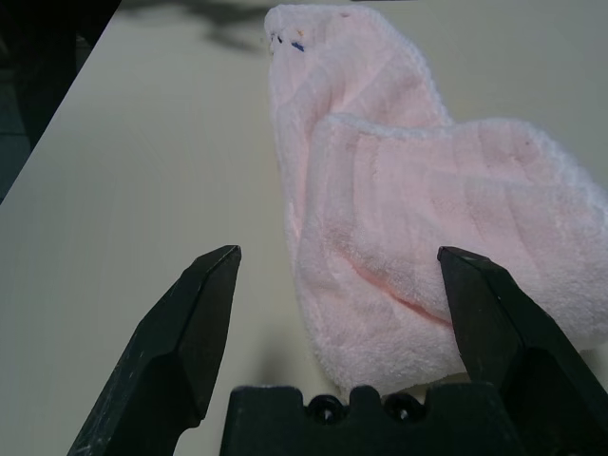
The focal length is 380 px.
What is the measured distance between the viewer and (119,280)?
0.168 m

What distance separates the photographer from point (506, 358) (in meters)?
0.080

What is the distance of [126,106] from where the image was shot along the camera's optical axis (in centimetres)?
26.0

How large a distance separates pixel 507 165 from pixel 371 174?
58 mm

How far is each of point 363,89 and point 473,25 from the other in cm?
20.4

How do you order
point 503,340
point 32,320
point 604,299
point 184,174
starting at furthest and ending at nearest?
1. point 184,174
2. point 32,320
3. point 604,299
4. point 503,340

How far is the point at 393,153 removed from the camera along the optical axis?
0.181 metres

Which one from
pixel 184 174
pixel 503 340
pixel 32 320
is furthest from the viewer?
pixel 184 174

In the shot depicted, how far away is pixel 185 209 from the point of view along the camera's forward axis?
0.197 m

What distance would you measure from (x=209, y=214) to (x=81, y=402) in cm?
9.9

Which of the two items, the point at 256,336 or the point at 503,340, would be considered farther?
the point at 256,336

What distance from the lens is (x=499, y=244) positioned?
0.140 m

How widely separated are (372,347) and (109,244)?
0.132 meters

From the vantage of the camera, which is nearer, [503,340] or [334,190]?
[503,340]

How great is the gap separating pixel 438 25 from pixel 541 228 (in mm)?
312

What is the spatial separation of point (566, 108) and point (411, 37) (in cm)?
14.8

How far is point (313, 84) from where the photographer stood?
0.250 meters

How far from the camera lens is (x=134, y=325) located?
154mm

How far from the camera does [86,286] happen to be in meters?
0.166

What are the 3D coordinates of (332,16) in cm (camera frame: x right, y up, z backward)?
(3.1, 19.2, -33.1)

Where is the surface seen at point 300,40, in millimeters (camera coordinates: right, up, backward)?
(2, 161, -314)

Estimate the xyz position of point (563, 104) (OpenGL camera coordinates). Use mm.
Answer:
(196, 93, -271)

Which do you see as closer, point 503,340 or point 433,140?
point 503,340
